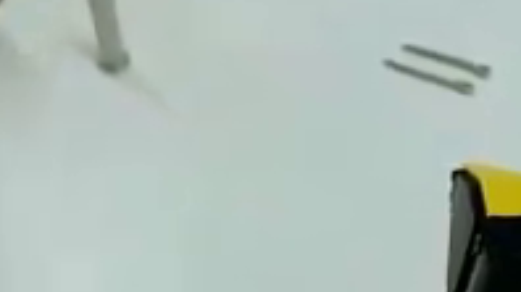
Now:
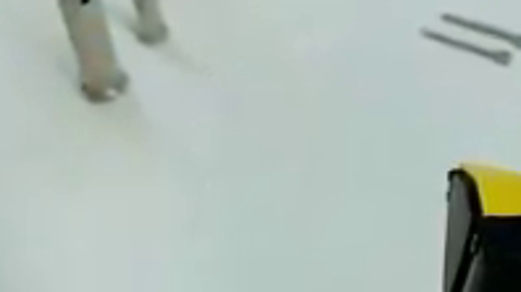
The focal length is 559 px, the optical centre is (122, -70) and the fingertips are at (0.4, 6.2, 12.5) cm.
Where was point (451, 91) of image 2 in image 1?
[414, 121]
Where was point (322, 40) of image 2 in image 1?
[285, 70]
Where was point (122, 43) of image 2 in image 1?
[84, 70]
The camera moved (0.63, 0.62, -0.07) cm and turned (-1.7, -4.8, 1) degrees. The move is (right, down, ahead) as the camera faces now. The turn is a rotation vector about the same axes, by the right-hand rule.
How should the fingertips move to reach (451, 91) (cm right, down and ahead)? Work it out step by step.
Same point in image 1: (414, 121)
Lens distortion: too large to triangulate
Estimated depth ≈ 22.0 cm
Right of the camera ≈ 15.3 cm
Down from the camera ≈ 7.5 cm
From the fingertips = (right, down, depth) − fingertips = (15.3, 7.5, 22.0) − (0.4, 6.2, 12.5) = (14.9, 1.3, 9.5) cm
Is that point where the fingertips would close? no
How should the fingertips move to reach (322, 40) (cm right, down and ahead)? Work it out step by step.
Same point in image 1: (285, 70)
Lens distortion: too large to triangulate
Estimated depth ≈ 27.6 cm
Right of the camera ≈ 10.5 cm
Down from the camera ≈ 5.8 cm
From the fingertips = (right, down, depth) − fingertips = (10.5, 5.8, 27.6) − (0.4, 6.2, 12.5) = (10.1, -0.4, 15.1) cm
Is that point where the fingertips would close? no
